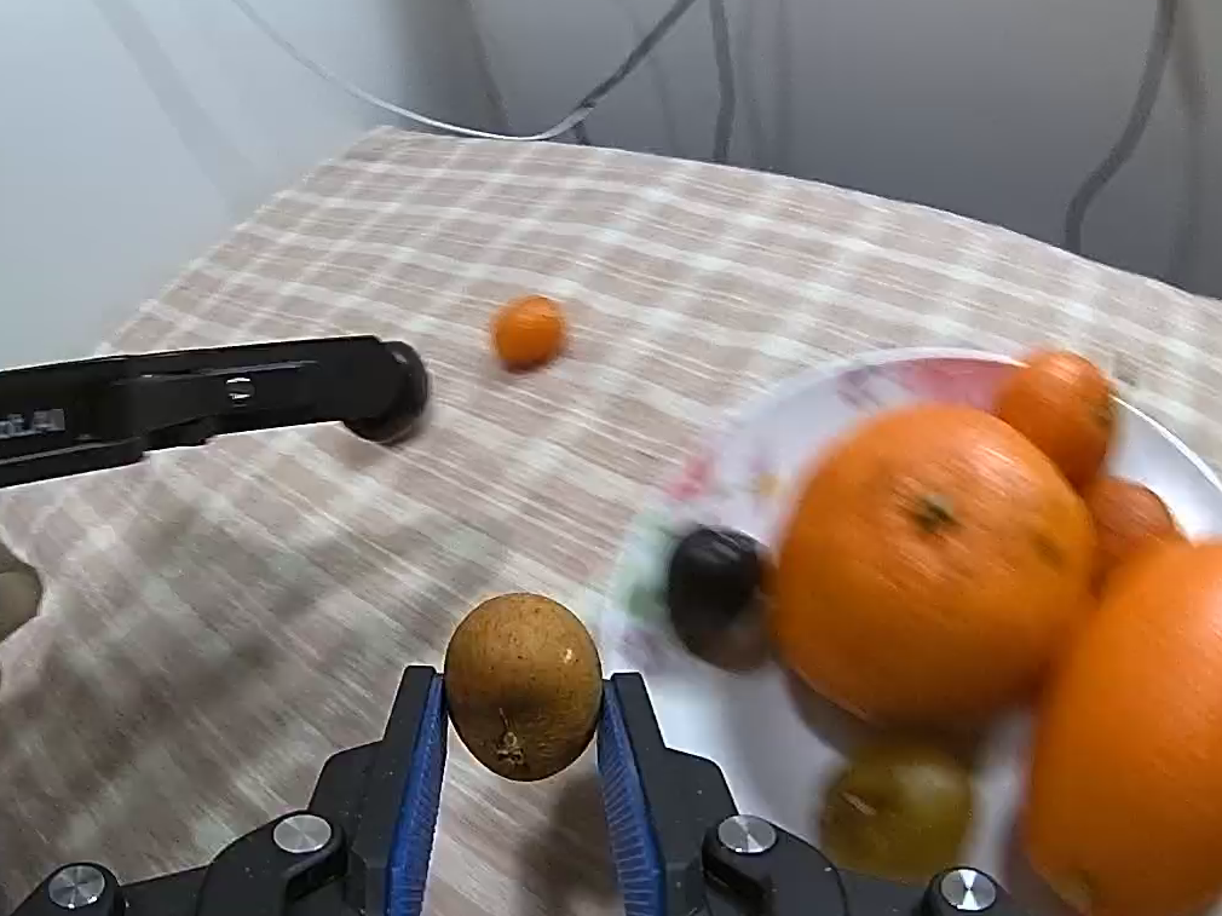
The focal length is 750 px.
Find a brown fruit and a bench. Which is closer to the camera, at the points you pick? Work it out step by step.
Brown fruit: pixel (524, 685), depth ~ 11.0 cm
Bench: pixel (267, 588), depth ~ 23.7 cm
Comparison: 11.0 < 23.7
Answer: brown fruit
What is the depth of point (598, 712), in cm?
11.6
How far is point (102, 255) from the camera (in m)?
0.383
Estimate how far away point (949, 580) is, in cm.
11.6
